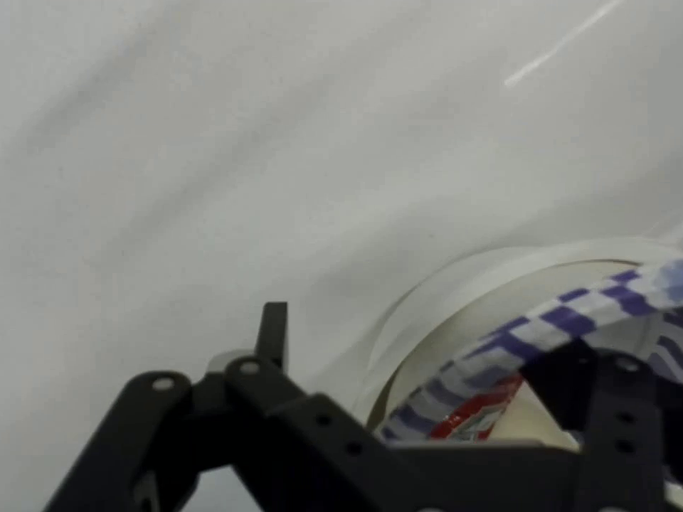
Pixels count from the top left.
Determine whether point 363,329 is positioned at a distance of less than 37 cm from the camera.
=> yep
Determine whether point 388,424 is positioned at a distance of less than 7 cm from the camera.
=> nope
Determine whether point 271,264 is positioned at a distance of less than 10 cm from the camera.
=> nope
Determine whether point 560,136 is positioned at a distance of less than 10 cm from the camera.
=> nope
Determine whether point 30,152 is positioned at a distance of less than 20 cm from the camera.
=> yep
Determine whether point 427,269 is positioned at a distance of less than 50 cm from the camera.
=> yep
